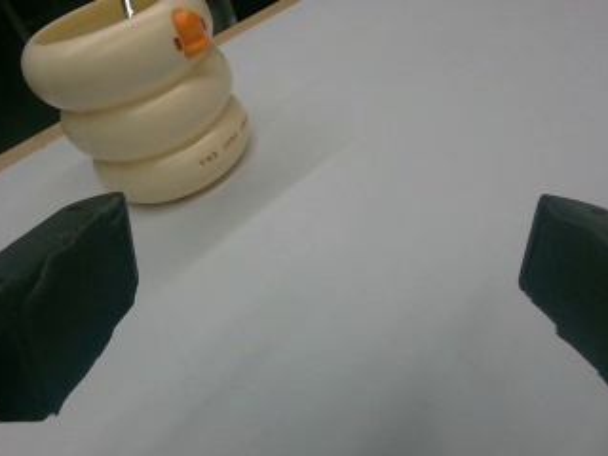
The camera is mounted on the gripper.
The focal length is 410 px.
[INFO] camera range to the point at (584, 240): 0.077m.
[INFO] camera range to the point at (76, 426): 0.158m.
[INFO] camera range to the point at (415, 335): 0.153m.
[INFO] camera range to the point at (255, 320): 0.175m.
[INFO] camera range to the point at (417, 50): 0.319m.
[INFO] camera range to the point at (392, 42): 0.339m.
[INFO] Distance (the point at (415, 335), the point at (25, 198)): 0.298m.
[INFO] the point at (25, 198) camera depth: 0.304m.
